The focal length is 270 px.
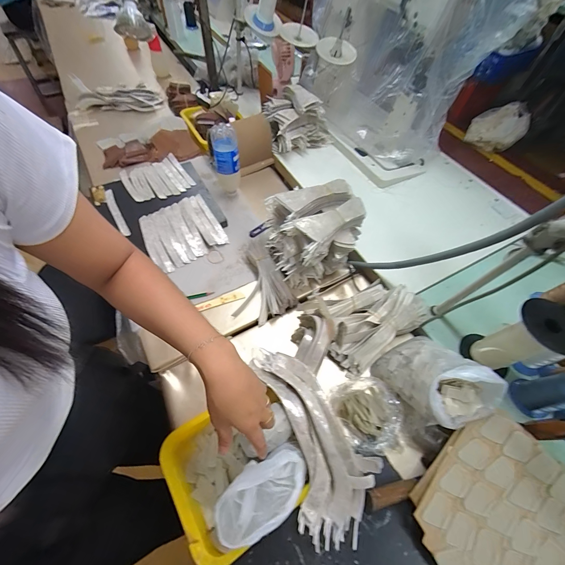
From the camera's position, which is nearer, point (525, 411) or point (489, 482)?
point (489, 482)

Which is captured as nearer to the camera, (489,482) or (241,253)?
(489,482)

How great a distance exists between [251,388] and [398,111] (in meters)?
0.897

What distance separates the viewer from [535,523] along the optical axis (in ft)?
1.336

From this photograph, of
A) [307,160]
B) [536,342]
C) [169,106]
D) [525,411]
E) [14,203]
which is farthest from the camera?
[169,106]

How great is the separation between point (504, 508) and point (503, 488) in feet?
0.087

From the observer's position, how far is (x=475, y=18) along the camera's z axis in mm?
634

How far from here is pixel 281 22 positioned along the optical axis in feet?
2.831

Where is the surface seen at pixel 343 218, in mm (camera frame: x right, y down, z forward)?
(126, -134, 562)

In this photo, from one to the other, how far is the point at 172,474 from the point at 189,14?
1944mm

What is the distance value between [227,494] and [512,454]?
1.481ft

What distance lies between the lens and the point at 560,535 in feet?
1.317

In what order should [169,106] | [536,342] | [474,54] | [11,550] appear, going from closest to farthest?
[11,550] → [536,342] → [474,54] → [169,106]

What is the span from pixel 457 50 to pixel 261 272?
71.4 cm

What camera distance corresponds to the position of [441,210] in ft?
2.790

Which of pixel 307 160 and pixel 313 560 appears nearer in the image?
pixel 313 560

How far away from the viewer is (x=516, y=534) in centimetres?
40.0

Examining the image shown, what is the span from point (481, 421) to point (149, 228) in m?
0.810

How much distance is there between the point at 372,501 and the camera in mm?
408

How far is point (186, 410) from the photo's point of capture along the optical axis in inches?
20.60

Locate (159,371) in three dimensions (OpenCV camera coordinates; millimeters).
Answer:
(-250, 180, 549)

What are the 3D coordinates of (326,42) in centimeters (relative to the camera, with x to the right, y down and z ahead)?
(13.7, -74.6, 84.3)

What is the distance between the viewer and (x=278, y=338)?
2.020ft
